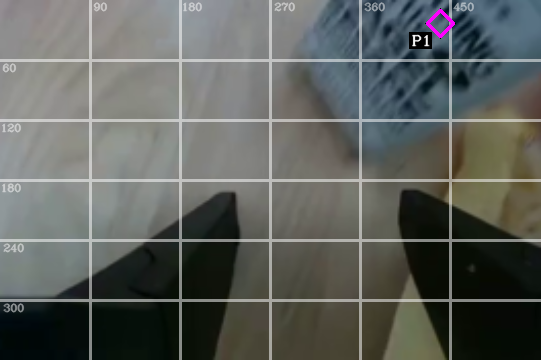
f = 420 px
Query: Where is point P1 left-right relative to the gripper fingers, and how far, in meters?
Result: Right 0.021 m.
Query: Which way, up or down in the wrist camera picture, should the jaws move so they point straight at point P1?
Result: Up.
